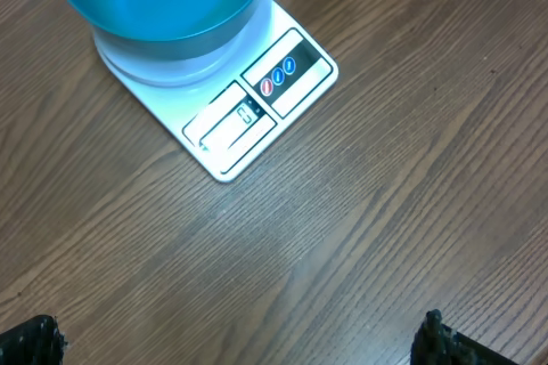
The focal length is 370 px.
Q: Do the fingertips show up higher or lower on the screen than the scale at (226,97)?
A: lower
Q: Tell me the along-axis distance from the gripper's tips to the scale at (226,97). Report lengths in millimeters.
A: 268
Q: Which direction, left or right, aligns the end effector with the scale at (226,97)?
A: left
